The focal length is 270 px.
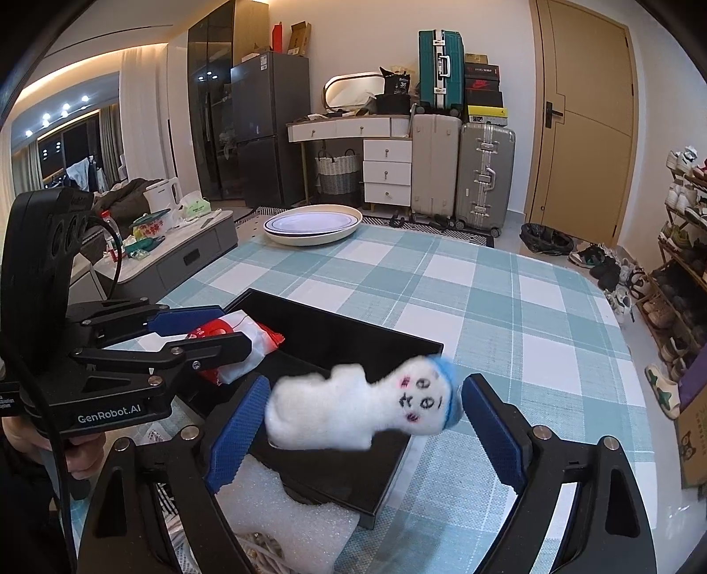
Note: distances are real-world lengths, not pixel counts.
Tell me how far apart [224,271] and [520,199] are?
2.17m

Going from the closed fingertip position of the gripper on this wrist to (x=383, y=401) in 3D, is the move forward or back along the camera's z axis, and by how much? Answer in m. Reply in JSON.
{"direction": "back", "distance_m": 0.019}

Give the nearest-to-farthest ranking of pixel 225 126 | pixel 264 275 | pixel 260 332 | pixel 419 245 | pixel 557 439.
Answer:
pixel 557 439
pixel 260 332
pixel 264 275
pixel 419 245
pixel 225 126

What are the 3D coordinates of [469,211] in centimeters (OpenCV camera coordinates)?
(65.9, -60.9, 159.6)

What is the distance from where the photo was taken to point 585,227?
1.64m

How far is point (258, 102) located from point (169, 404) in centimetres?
239.8

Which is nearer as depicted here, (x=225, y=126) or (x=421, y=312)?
(x=421, y=312)

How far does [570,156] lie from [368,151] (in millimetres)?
1560

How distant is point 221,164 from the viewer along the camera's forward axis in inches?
87.73

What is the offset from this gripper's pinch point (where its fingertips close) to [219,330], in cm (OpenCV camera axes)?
(-10.0, -2.0, 3.3)

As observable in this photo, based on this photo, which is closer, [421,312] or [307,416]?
[307,416]

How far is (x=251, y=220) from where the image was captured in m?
1.98

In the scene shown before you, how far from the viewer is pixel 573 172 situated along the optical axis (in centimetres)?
145.3

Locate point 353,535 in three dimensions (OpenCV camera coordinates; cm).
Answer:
(-0.9, 15.2, 13.1)

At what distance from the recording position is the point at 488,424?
0.278 feet

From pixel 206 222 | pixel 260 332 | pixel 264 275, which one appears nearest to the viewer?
pixel 260 332

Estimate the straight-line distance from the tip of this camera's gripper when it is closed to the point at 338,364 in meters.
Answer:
0.11

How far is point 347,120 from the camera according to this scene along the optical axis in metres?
1.54

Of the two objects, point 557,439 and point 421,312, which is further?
point 421,312

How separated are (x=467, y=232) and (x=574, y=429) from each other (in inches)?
64.70

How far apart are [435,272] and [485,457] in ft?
0.91

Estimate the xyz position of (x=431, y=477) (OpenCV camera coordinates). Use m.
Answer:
(0.047, 0.126, 0.165)

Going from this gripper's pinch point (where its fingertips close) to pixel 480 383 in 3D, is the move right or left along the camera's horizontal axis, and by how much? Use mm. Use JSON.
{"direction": "right", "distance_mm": 46}

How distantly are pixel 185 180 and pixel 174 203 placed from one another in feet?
7.19

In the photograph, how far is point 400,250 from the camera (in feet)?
1.49

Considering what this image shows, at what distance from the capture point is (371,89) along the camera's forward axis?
165.2 cm

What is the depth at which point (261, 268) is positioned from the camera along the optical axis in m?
0.41
